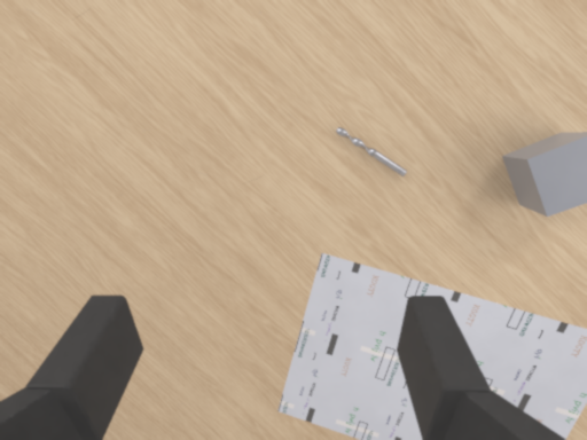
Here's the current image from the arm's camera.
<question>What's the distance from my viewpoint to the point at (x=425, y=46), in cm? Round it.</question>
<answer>30 cm</answer>
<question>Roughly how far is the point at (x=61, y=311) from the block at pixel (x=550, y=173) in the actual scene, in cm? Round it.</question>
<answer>54 cm</answer>
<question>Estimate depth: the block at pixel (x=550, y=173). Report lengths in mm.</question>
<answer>265 mm</answer>
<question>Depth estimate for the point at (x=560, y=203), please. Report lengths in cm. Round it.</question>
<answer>27 cm</answer>
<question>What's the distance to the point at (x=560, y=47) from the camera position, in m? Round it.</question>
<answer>0.29 m</answer>
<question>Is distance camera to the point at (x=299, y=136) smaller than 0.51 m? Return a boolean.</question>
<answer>True</answer>
